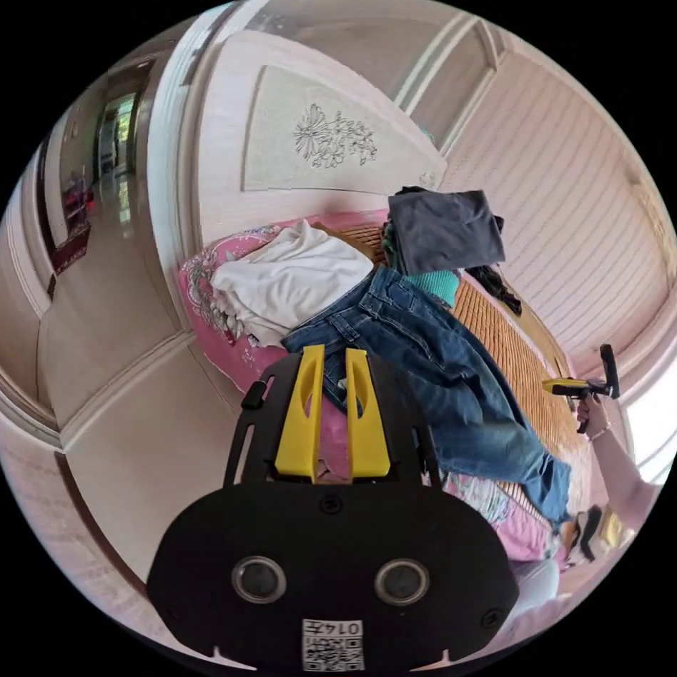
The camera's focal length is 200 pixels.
1. Please compute the straight-line distance between the spot at (163,369) and the spot at (224,288). Measure in cm. Return JSON.
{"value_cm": 77.3}
2. At which pixel can you see a white garment, and how far away, in cm? Return JSON.
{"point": [294, 275], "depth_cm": 43.0}
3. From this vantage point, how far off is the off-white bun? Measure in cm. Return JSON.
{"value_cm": null}
